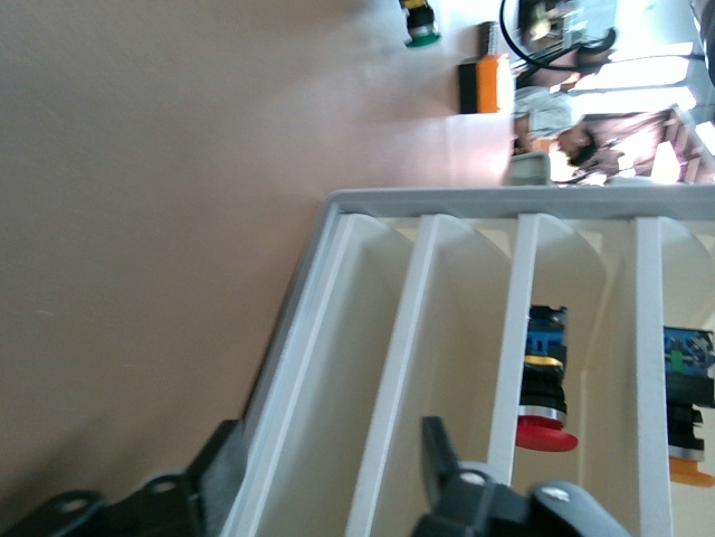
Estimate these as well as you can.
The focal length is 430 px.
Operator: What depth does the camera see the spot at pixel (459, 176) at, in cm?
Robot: 77.9 cm.
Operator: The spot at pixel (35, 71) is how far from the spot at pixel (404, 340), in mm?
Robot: 208 mm.
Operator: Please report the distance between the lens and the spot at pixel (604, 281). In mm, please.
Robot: 293 mm.
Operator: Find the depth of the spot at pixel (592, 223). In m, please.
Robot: 0.275 m.
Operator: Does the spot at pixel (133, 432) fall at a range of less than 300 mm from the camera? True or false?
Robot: True.
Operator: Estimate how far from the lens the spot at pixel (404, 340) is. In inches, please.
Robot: 10.1 in.
